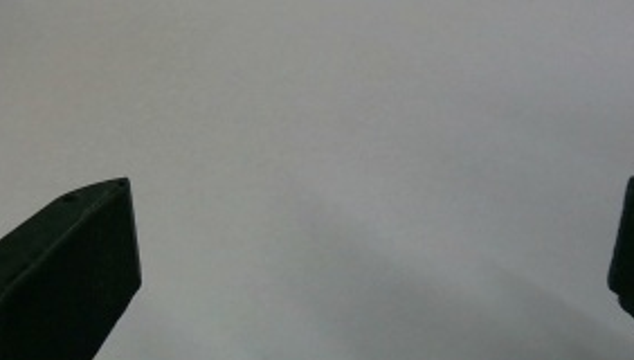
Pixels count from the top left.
The spot at pixel (118, 48) is further than the spot at pixel (358, 82) by how much?
Around 50 mm.
How far does the spot at pixel (509, 133) lie from the point of view of this shot?
Around 151 mm.
When you look at this photo, can you tell me which of the two, the spot at pixel (583, 122) or the spot at pixel (479, 309), is positioned farther away from the camera that took it?
The spot at pixel (583, 122).
The spot at pixel (329, 178) — depth?
Around 156 mm.
Need depth of the spot at pixel (412, 354) from the camera.
Around 119 mm.
Estimate the distance that separates the spot at pixel (118, 48) and the spot at pixel (479, 309).
Around 196 mm.
